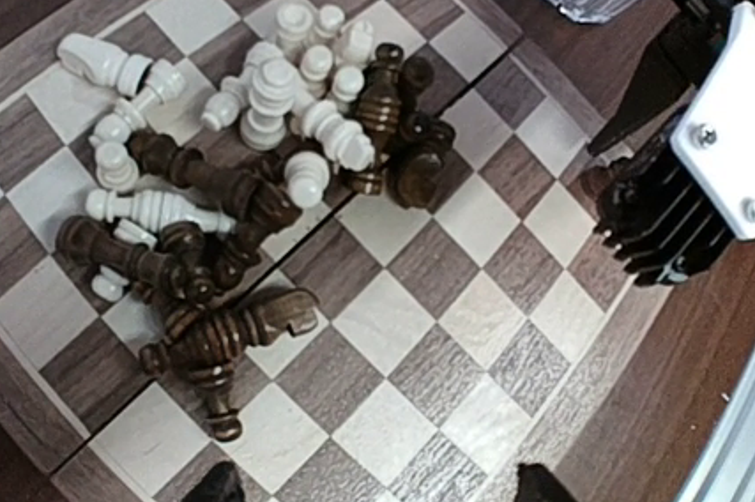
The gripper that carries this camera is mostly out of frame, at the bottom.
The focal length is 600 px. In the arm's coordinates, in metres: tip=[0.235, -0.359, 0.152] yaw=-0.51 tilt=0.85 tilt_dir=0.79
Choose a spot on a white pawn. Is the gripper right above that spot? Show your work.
White pawn: at (306, 172)
Where the gripper would land: (284, 450)
Error right in the image ≈ -0.001 m
Error up in the image ≈ 0.096 m
Image right, in the arm's axes = (cos(yaw), sin(yaw)) = (cos(-0.51), sin(-0.51)) = (0.873, -0.488)
Image up, in the arm's axes = (-sin(yaw), cos(yaw)) = (0.488, 0.873)
Move = error right × image right + error up × image up = -0.001 × (0.873, -0.488) + 0.096 × (0.488, 0.873) = (0.046, 0.084) m
New position = tip + move = (0.235, -0.359) + (0.046, 0.084) = (0.281, -0.275) m
Length of the move = √(0.046² + 0.084²) = 0.096 m
Lined up (within 0.02 m)? 0.096 ≥ 0.02, so no
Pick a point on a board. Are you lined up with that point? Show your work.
Board: at (462, 340)
Where the gripper would land: (284, 450)
Error right in the image ≈ 0.070 m
Error up in the image ≈ 0.044 m
Image right, in the arm's axes = (cos(yaw), sin(yaw)) = (cos(-0.51), sin(-0.51)) = (0.873, -0.488)
Image up, in the arm's axes = (-sin(yaw), cos(yaw)) = (0.488, 0.873)
Move = error right × image right + error up × image up = 0.070 × (0.873, -0.488) + 0.044 × (0.488, 0.873) = (0.083, 0.004) m
New position = tip + move = (0.235, -0.359) + (0.083, 0.004) = (0.318, -0.355) m
Length of the move = √(0.083² + 0.004²) = 0.083 m
Lined up (within 0.02 m)? 0.083 ≥ 0.02, so no
